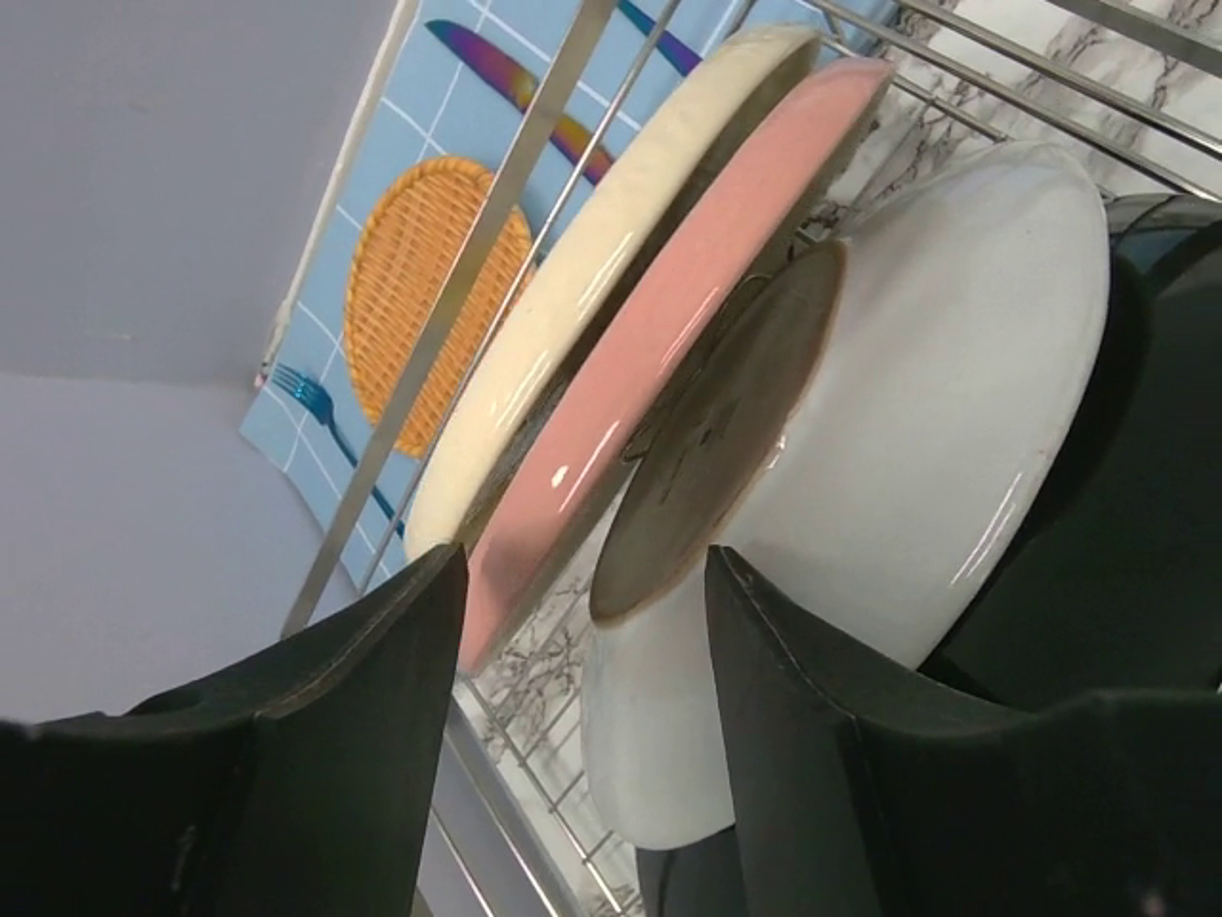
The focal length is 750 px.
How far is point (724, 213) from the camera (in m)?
0.139
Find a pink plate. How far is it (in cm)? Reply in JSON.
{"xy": [804, 142], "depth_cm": 14.4}
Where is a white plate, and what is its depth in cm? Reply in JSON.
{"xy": [927, 390], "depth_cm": 14.3}
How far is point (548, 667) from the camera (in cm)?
42.5
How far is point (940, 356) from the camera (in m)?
0.144
